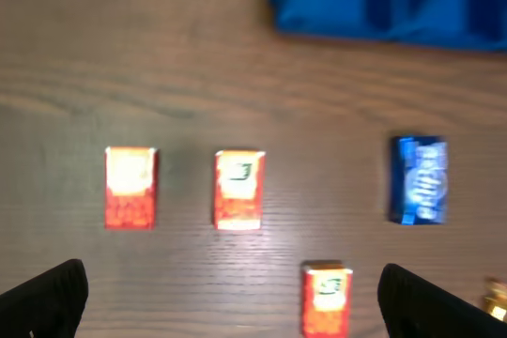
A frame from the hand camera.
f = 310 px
Q1. Which way would a fan aimed from the blue pack at the gold candy near (496, 296) push the air, left or right as seen by the camera? Answer in JSON.
A1. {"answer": "right"}

Q2. If the arm swaps the places of the blue pack and the gold candy near (496, 296), which way does the gold candy near (496, 296) travel in the image, right or left? Answer in JSON.
A2. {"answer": "left"}

Q3. When a scanner sweeps this picture from top to bottom, does it reach the blue pack earlier than the gold candy near (496, 296)? Answer in JSON.
A3. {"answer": "yes"}

